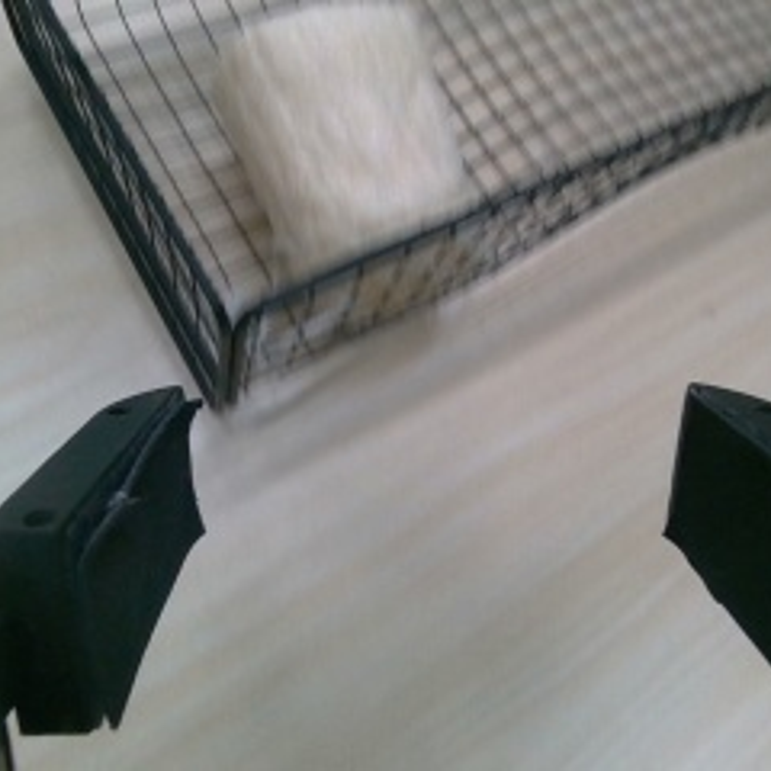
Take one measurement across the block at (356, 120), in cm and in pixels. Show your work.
Physical size: about 6.2 cm
Edges: (242, 166), (442, 87)
Size in the image = sqrt((442 - 242)^2 + (166 - 87)^2) = 215 px
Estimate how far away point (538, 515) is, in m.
0.231
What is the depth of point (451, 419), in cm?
23.4
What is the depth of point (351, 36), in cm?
18.8
